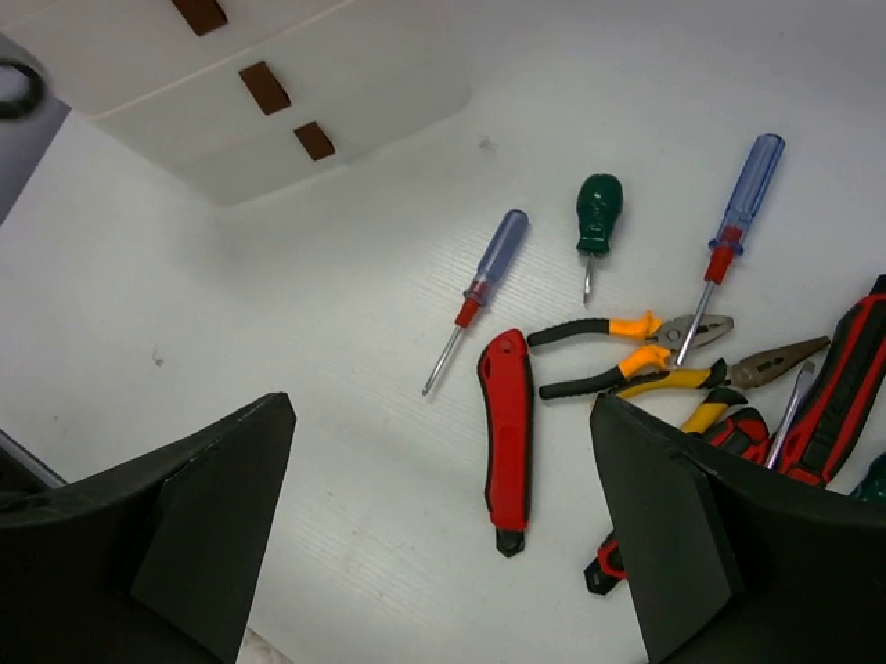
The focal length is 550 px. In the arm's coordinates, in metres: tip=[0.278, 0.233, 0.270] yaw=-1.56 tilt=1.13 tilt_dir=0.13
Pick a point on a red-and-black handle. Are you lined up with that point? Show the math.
Red-and-black handle: at (503, 370)
Where the gripper would land if it went straight down: (534, 447)
Gap right in the image ~ -0.018 m
Gap up in the image ~ 0.055 m
Image right, in the arm's axes = (cos(yaw), sin(yaw)) = (cos(-1.56), sin(-1.56)) = (0.011, -1.000)
Image up, in the arm's axes = (-sin(yaw), cos(yaw)) = (1.000, 0.011)
Move = gap right * image right + gap up * image up = -0.018 * (0.011, -1.000) + 0.055 * (1.000, 0.011) = (0.055, 0.019) m
New position = tip + move = (0.278, 0.233) + (0.055, 0.019) = (0.333, 0.252) m
Length of the move = sqrt(0.055**2 + 0.019**2) = 0.058 m
Lined up (within 0.02 m)? 0.058 >= 0.02, so no
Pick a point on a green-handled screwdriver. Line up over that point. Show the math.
Green-handled screwdriver: at (601, 197)
Where the gripper would land if it went straight down: (534, 447)
Gap right in the image ~ 0.059 m
Gap up in the image ~ 0.176 m
Image right, in the arm's axes = (cos(yaw), sin(yaw)) = (cos(-1.56), sin(-1.56)) = (0.011, -1.000)
Image up, in the arm's axes = (-sin(yaw), cos(yaw)) = (1.000, 0.011)
Move = gap right * image right + gap up * image up = 0.059 * (0.011, -1.000) + 0.176 * (1.000, 0.011) = (0.177, -0.057) m
New position = tip + move = (0.278, 0.233) + (0.177, -0.057) = (0.455, 0.176) m
Length of the move = sqrt(0.177**2 + (-0.057)**2) = 0.186 m
Lined up to begin with (within 0.02 m)? 0.186 >= 0.02, so no
